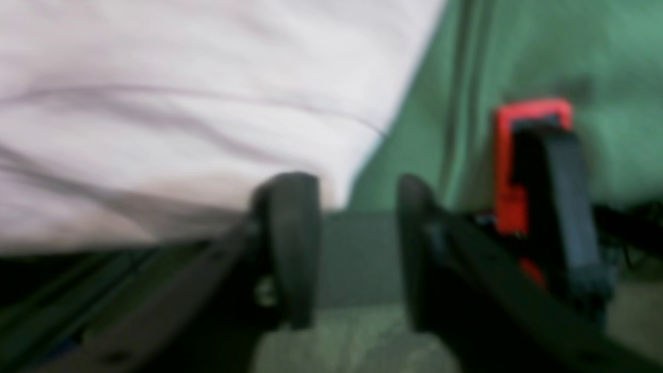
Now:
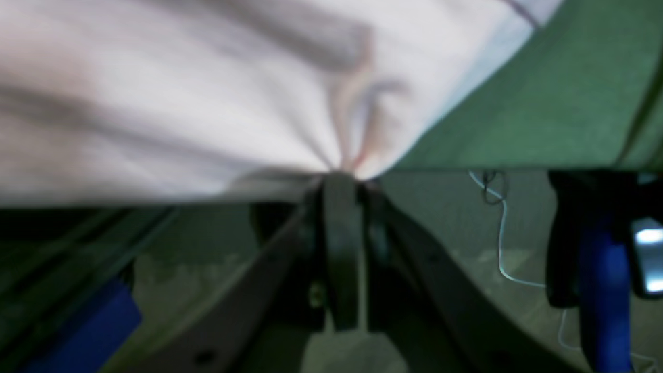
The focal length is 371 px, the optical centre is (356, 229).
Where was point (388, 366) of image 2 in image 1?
out of view
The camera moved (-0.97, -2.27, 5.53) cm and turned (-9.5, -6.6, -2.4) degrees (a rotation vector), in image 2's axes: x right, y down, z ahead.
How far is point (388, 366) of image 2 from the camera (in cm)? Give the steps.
In image 1: out of view, so can't triangulate
Estimated depth ~ 108.8 cm
